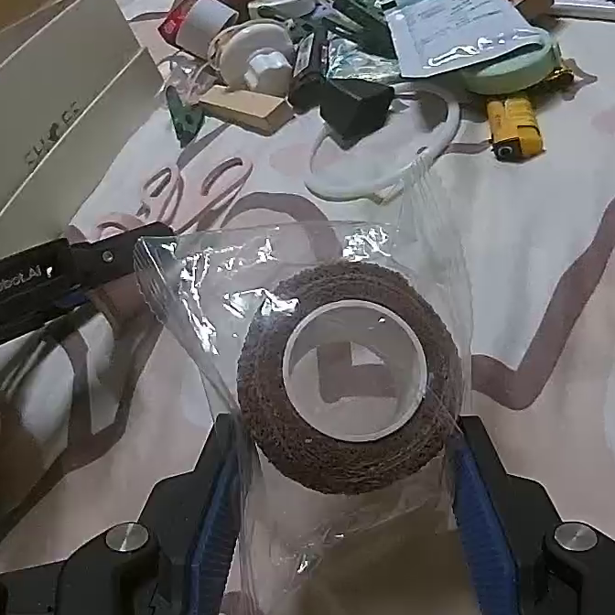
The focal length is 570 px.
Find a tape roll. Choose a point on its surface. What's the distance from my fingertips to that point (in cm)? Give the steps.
Where the fingertips would meet: pixel (355, 442), depth ≈ 12.9 cm
Tape roll: pixel (352, 464), depth ≈ 10.0 cm
Forward = object depth − fingertip depth = 10.0 − 12.9 = -2.9 cm
Right of the fingertips ≈ -0.1 cm
Down from the fingertips ≈ -0.4 cm
Straight-line distance = √(forward² + right² + down²) = √((-2.9)² + (-0.1)² + (-0.4)²) = 2.9 cm
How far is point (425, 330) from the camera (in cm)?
11.1
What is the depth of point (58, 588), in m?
0.060
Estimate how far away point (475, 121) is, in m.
0.244
